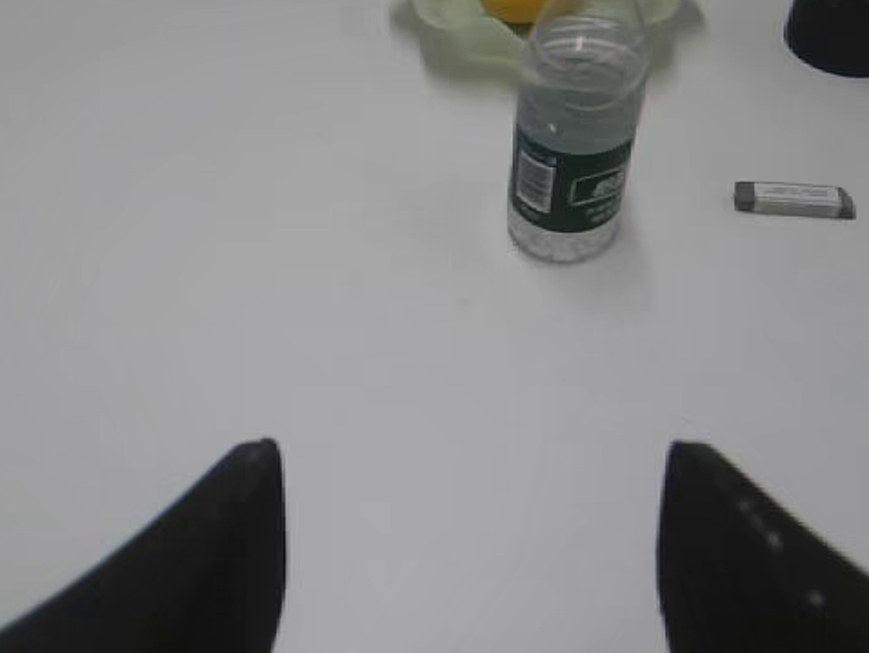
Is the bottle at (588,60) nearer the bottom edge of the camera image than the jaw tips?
No.
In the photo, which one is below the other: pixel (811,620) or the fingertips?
In the photo, pixel (811,620) is below the fingertips.
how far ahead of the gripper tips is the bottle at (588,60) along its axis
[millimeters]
283 mm.
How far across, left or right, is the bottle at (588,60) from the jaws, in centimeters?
From here, 5.4 cm right.
